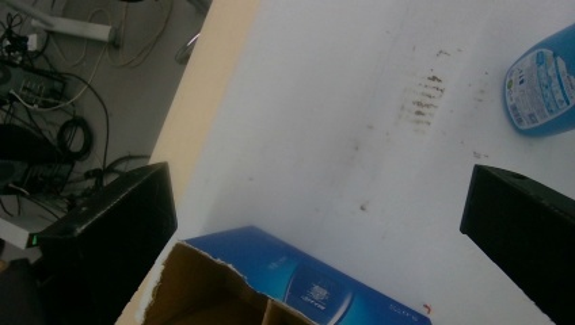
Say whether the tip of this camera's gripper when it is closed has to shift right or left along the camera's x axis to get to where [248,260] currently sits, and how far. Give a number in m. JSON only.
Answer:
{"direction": "left", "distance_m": 0.046}

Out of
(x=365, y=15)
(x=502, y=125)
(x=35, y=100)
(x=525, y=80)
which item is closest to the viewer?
(x=525, y=80)

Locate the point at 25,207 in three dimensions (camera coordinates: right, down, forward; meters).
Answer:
(-1.223, 0.215, 1.363)

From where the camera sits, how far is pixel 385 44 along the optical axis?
373 millimetres

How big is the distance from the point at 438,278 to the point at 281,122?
26.9 cm

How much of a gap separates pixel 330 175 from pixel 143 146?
3.597 feet

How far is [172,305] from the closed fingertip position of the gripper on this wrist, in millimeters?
252

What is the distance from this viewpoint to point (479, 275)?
32.4 centimetres

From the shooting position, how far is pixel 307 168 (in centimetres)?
38.6

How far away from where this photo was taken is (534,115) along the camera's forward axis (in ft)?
0.923

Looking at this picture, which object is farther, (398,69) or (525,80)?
(398,69)

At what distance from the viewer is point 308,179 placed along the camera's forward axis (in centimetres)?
38.5

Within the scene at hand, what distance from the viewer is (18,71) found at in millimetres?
1283

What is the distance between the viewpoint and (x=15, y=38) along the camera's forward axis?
4.545 feet

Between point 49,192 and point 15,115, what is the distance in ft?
1.536

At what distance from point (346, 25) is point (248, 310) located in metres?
0.394

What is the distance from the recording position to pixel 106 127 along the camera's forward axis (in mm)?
1304

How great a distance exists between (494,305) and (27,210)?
1770 millimetres

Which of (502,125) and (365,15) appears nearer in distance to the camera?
(502,125)

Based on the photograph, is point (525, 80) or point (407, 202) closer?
point (525, 80)

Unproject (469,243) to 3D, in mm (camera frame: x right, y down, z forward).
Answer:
(208, 92, 330)

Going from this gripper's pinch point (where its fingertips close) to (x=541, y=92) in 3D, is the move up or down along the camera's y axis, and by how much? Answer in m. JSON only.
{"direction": "up", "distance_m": 0.070}

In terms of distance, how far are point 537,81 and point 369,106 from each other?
0.163 metres

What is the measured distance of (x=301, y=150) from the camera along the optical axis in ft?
1.281

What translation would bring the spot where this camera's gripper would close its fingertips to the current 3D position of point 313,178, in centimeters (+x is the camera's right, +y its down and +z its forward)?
(2.5, 1.4, 27.0)

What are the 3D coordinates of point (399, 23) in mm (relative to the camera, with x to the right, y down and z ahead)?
(144, -176, 370)

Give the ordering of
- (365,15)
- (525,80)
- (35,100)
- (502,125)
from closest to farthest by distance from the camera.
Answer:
(525,80) < (502,125) < (365,15) < (35,100)
